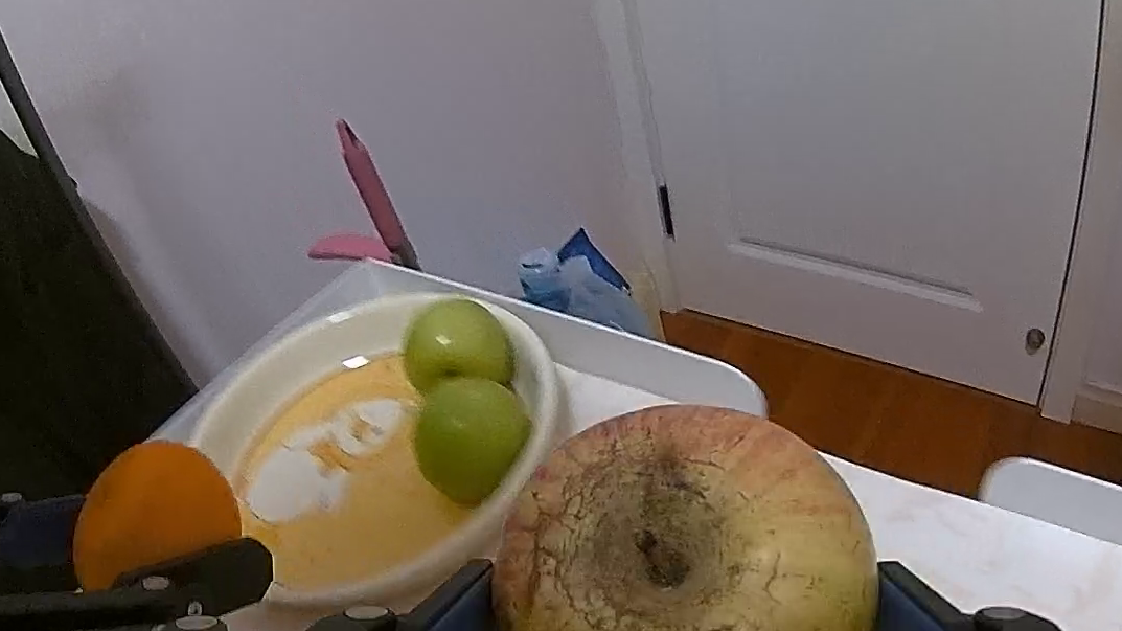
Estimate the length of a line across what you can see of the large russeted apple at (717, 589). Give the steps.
Actual span: about 6.2 cm
Edges: (494, 589), (878, 589)
Span in pixels = 878 - 494 = 384 px
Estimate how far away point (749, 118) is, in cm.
125.9
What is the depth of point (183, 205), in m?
0.731
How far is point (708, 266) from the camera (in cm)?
154.7
